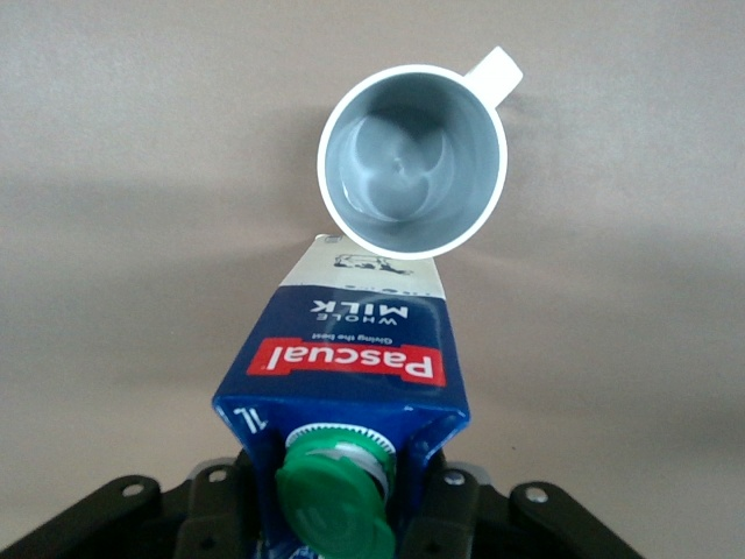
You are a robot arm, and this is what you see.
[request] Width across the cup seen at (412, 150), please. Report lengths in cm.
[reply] 7.9 centimetres
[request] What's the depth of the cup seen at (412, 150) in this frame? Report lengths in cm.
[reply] 27.6 centimetres
